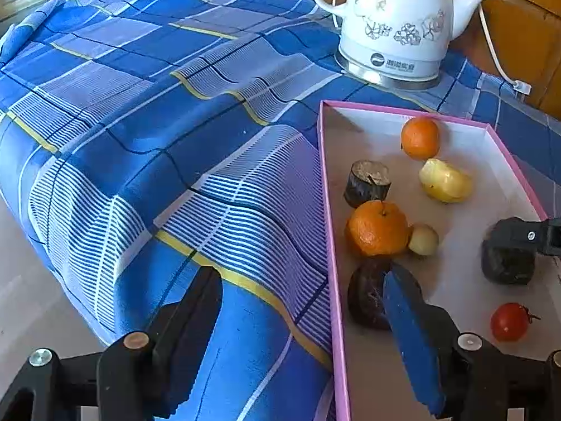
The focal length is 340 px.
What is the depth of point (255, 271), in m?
0.188
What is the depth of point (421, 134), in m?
0.288
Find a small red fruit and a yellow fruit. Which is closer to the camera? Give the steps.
Small red fruit: pixel (513, 319), depth ≈ 17.1 cm
Yellow fruit: pixel (441, 180), depth ≈ 25.9 cm
Comparison: 17.1 < 25.9
Answer: small red fruit
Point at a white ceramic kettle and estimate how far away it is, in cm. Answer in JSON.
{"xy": [401, 16], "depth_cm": 36.0}
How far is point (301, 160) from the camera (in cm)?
27.5
